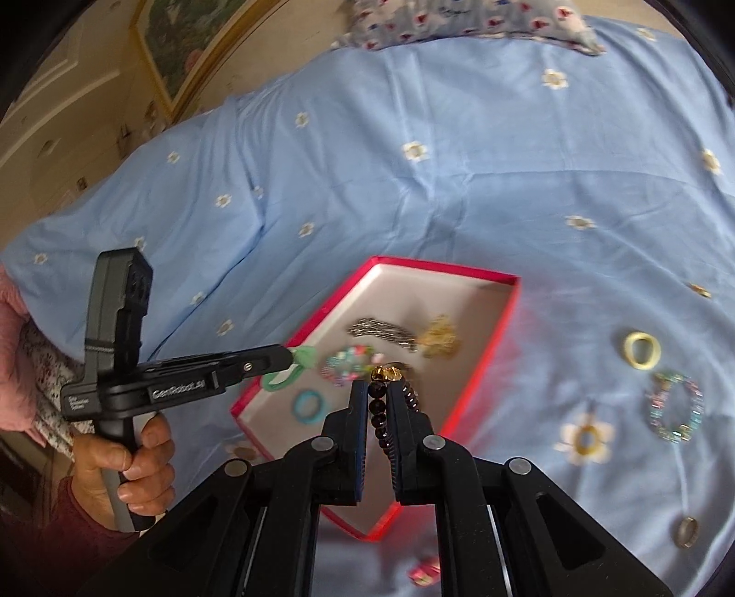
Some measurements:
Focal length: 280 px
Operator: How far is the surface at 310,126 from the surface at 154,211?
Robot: About 53.6 centimetres.
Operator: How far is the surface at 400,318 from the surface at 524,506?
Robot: About 28.3 centimetres.
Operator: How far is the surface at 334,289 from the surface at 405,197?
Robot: About 24.9 centimetres.
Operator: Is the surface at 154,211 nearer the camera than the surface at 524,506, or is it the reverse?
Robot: The surface at 524,506, it seems.
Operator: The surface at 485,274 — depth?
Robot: The camera is 30.0 centimetres from the surface at 485,274.
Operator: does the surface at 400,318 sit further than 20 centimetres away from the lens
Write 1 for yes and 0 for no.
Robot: 1
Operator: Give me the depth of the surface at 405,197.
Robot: Looks like 51.4 centimetres.
